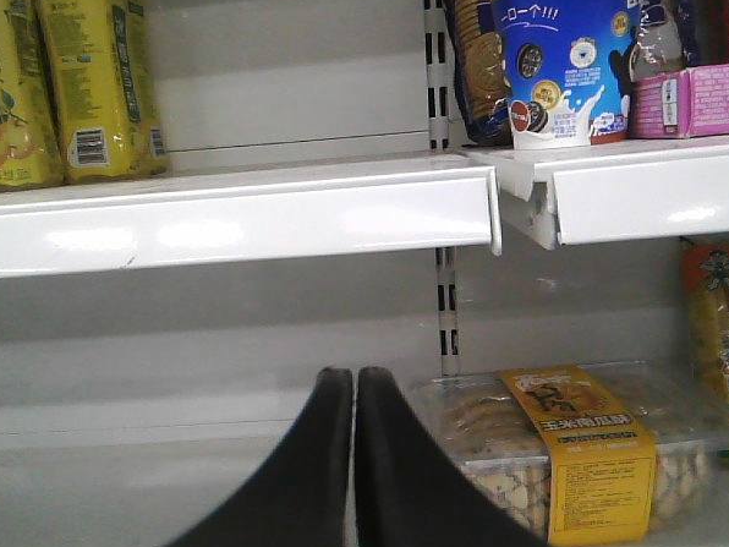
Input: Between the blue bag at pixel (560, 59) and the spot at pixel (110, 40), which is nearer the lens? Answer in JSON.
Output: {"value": "blue bag at pixel (560, 59)"}
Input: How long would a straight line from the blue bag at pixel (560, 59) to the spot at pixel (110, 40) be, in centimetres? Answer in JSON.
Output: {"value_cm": 35.0}
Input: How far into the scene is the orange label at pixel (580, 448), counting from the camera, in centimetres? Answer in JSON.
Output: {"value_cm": 43.2}
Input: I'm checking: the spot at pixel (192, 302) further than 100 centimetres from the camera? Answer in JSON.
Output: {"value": false}
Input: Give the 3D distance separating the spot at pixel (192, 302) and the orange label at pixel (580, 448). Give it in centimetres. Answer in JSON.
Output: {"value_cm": 41.5}
